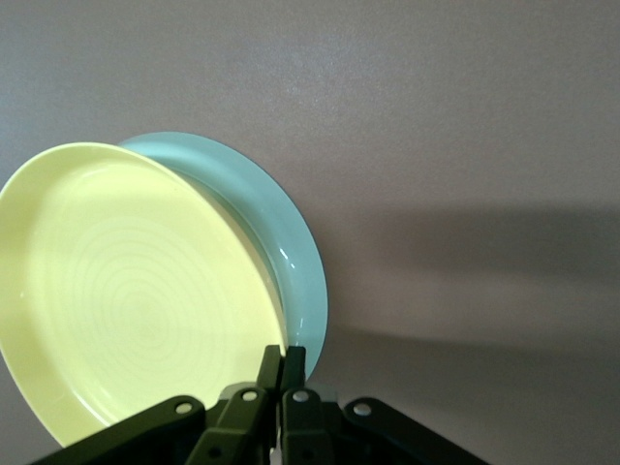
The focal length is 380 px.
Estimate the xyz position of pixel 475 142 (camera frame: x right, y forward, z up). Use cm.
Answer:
(7.1, 16.2, 4.0)

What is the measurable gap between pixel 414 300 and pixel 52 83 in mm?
238

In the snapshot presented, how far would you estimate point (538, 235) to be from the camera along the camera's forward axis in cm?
16.2

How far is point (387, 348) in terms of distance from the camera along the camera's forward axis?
0.19 metres

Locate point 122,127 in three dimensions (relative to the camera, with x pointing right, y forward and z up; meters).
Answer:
(-0.107, 0.210, 0.060)

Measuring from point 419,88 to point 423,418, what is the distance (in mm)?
163

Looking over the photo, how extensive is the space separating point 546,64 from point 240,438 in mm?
173

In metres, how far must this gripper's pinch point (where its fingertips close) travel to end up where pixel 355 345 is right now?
0.05

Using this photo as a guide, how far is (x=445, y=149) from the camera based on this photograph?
16.6 cm

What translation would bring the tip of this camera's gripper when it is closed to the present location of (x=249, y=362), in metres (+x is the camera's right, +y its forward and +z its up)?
(-0.019, 0.012, -0.001)

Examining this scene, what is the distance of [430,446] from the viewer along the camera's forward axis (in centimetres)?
9.5

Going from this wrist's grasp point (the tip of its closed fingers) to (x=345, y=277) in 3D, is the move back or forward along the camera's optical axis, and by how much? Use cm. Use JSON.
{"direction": "forward", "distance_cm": 2.6}

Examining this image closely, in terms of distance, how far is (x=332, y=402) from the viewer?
0.408 feet

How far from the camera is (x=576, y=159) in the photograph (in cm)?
15.3

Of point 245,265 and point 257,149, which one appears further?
point 257,149

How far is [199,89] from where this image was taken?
0.632ft

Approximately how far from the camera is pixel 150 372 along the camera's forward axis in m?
0.20

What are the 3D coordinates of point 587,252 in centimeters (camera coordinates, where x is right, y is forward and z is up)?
(11.7, 15.8, -0.8)

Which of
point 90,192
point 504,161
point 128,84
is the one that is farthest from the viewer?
point 128,84

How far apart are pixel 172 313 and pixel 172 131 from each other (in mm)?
96

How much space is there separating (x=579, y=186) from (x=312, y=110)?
12.0 centimetres

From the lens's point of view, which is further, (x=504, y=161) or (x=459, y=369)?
(x=459, y=369)

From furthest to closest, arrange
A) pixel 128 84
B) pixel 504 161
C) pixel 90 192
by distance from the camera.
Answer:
pixel 128 84 → pixel 90 192 → pixel 504 161

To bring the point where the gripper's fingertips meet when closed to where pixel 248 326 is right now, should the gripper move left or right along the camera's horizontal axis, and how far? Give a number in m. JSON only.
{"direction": "left", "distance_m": 0.019}

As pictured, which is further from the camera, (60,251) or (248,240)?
(60,251)

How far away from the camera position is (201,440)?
0.09 metres

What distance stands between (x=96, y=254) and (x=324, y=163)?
0.412ft
